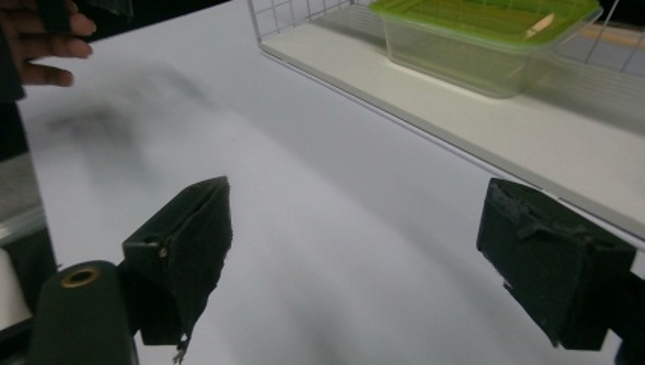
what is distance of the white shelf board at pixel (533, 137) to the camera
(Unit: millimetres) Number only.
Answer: 224
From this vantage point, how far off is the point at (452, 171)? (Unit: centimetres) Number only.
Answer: 22.9
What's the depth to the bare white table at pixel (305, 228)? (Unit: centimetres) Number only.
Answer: 20.6
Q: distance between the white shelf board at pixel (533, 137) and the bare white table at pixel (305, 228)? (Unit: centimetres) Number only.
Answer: 16.7
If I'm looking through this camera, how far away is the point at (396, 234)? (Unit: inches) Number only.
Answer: 7.7
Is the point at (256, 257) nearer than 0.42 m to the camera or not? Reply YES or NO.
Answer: YES
